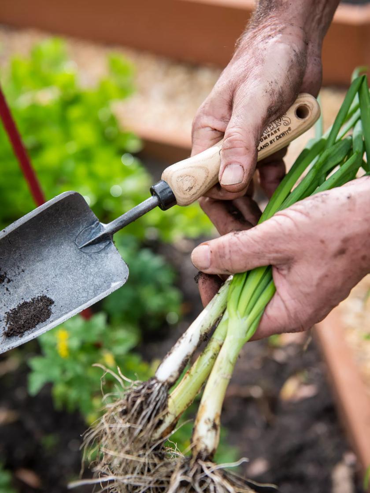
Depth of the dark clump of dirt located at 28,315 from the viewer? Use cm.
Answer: About 53 cm.
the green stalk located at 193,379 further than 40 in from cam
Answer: No.
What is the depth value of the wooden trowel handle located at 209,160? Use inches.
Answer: About 21 in.
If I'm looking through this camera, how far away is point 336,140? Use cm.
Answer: About 58 cm.
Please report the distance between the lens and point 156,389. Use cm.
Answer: About 49 cm.
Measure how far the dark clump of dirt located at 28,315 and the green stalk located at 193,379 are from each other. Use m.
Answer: About 0.13 m.
